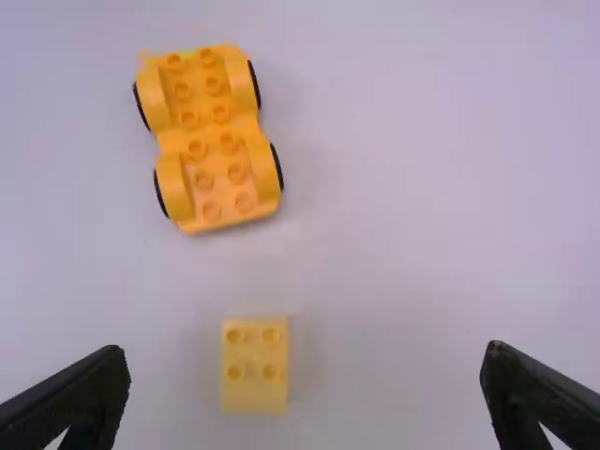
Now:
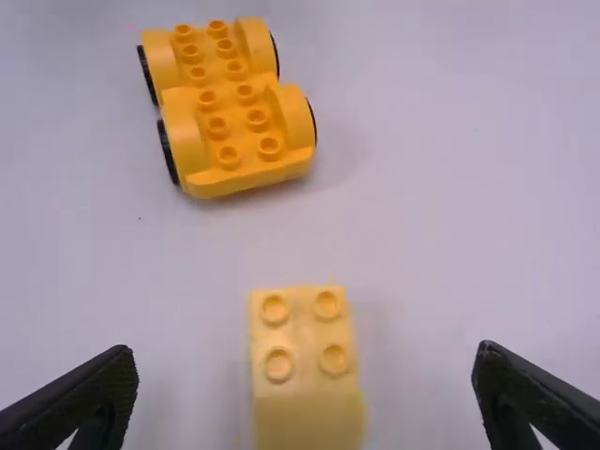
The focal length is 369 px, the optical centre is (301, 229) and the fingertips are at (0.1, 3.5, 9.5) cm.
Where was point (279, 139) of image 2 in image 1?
[251, 192]
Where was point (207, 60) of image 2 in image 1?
[196, 98]
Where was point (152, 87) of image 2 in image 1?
[146, 123]
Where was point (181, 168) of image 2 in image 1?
[171, 215]
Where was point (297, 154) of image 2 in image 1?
[265, 207]
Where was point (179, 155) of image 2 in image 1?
[169, 206]
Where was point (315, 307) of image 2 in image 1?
[262, 338]
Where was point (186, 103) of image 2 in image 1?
[175, 159]
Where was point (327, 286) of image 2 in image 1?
[272, 325]
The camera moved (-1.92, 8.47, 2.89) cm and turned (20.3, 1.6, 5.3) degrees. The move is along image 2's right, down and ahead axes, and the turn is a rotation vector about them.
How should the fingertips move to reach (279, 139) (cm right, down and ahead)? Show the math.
Same point in image 1: (251, 192)
Lens distortion: small
Corrected for the turn = (251, 192) rotated by (-20.3, -1.6, -5.3) degrees = (242, 330)
Disparity in y = 330 - 139 = 191 px
Pixels from centre = 330 - 229 = 101 px
Depth = (focal length · move down - pixels from centre · move ahead) / disparity = (369 · 8.47 - 101 · 2.89) / 191 = (3125.43 - 291.89) / 191 = 2833.54 / 191 = 14.8 cm
Right of the camera = (x - centre x) · depth / focal length = (279 - 301) · 14.8 / 369 = -0.9 cm
Down from the camera = (y - centre y) · depth / focal length = (139 - 229) · 14.8 / 369 = -3.6 cm
Offset = (right, down, depth) - fingertips = (-0.9, -3.6, 14.8) - (0.1, 3.5, 9.5) = (-1.0, -7.1, 5.3) cm
Would closing now pinch that exact spot? no
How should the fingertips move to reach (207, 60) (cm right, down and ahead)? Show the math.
Same point in image 1: (196, 98)
Lens distortion: small
Corrected for the turn = (196, 98) rotated by (-20.3, -1.6, -5.3) degrees = (185, 243)
Disparity in y = 243 - 60 = 183 px
Pixels from centre = 243 - 229 = 14 px
Depth = (focal length · move down - pixels from centre · move ahead) / disparity = (369 · 8.47 - 14 · 2.89) / 183 = (3125.43 - 40.46) / 183 = 3084.97 / 183 = 16.9 cm
Right of the camera = (x - centre x) · depth / focal length = (207 - 301) · 16.9 / 369 = -4.3 cm
Down from the camera = (y - centre y) · depth / focal length = (60 - 229) · 16.9 / 369 = -7.7 cm
Offset = (right, down, depth) - fingertips = (-4.3, -7.7, 16.9) - (0.1, 3.5, 9.5) = (-4.4, -11.2, 7.4) cm
Would closing now pinch that exact spot? no
